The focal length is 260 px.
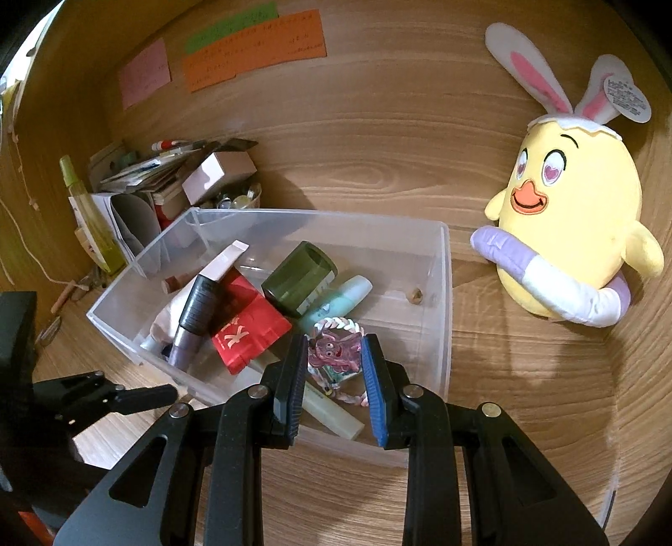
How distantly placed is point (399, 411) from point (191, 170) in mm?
316

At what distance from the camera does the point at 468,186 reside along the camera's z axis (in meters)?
0.256

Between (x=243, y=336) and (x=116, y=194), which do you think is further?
(x=116, y=194)

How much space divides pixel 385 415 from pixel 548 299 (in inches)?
5.36

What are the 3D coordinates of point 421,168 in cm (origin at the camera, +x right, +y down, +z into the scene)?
(10.2, -12.5, 26.3)

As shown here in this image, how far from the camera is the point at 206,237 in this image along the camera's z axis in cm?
27.0

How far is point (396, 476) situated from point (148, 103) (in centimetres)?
55.3

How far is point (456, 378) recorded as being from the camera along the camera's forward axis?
16.3cm

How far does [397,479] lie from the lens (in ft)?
0.390

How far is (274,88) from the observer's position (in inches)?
9.42

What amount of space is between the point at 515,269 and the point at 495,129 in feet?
0.556

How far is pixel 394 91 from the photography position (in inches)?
8.33

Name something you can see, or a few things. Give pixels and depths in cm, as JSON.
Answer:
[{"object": "braided charm", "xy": [336, 351], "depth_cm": 17.3}]

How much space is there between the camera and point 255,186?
306 mm

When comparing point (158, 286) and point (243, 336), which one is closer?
point (243, 336)

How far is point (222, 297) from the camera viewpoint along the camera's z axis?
193mm

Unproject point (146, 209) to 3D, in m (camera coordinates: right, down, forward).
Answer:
(-0.240, -0.090, 0.266)

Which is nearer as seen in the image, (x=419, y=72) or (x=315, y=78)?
(x=419, y=72)
